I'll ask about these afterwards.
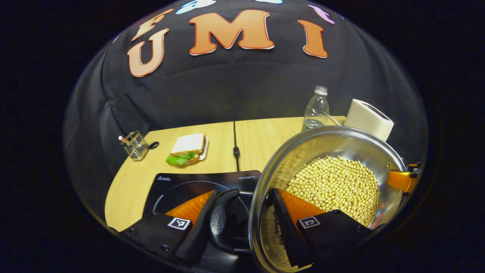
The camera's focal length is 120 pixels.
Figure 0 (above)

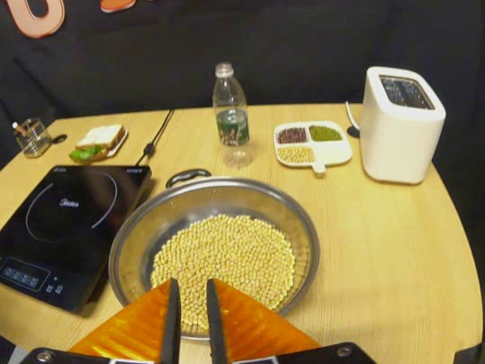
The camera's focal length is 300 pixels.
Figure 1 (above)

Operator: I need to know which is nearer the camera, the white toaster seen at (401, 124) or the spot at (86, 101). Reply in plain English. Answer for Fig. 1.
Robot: That would be the white toaster seen at (401, 124).
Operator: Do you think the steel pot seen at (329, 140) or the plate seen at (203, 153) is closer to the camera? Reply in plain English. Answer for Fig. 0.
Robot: The steel pot is in front.
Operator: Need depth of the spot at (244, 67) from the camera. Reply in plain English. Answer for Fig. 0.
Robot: 39.8 centimetres or so.
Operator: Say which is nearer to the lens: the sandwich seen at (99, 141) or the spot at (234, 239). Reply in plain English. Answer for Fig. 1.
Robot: The spot at (234, 239) is nearer.
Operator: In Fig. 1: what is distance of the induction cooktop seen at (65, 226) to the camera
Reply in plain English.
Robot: The depth is 41.9 centimetres.
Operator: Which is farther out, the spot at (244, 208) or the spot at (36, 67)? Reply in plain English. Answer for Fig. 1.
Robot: My answer is the spot at (36, 67).
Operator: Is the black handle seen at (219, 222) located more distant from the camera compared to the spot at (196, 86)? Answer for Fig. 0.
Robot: No.
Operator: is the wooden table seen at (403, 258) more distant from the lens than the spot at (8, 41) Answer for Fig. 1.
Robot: No.
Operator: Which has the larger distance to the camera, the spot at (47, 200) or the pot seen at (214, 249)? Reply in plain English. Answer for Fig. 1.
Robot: Looks like the spot at (47, 200).
